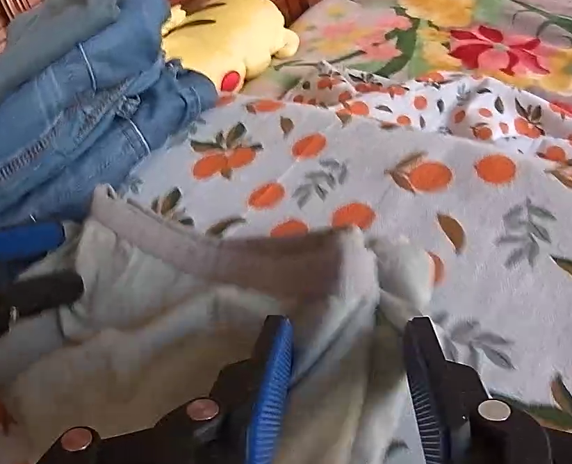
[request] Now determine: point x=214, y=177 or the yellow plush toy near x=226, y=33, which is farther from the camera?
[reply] yellow plush toy near x=226, y=33
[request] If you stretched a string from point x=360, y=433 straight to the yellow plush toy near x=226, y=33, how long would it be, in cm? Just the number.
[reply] 75.6
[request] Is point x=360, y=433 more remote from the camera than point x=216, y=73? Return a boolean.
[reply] False
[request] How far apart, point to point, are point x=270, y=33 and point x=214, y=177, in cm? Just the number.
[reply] 62.8
